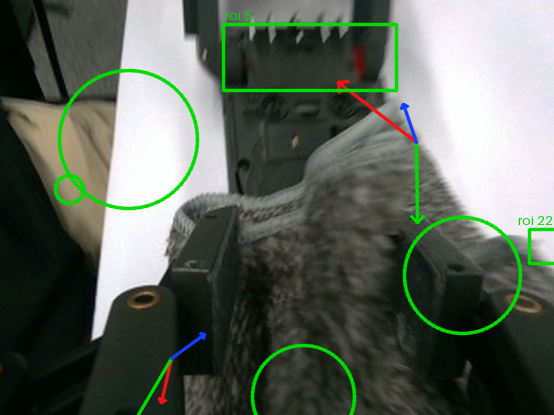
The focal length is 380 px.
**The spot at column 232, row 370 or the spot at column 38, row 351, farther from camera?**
the spot at column 38, row 351

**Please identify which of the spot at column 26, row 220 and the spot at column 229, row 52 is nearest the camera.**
the spot at column 229, row 52

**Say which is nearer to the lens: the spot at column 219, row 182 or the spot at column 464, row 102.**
the spot at column 219, row 182

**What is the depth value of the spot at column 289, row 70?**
roughly 141 mm

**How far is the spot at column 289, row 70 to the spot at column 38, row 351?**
roughly 211 mm

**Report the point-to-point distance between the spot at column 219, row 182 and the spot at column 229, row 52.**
roughly 56 mm

